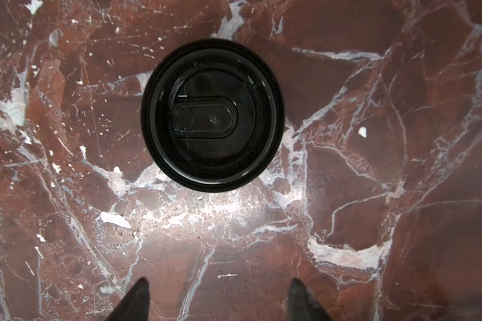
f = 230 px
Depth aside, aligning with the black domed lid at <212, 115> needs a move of 0.2 inches left and 1.5 inches up.
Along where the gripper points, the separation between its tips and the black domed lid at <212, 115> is 3.7 inches.
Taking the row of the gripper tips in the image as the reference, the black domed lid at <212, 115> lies above it.
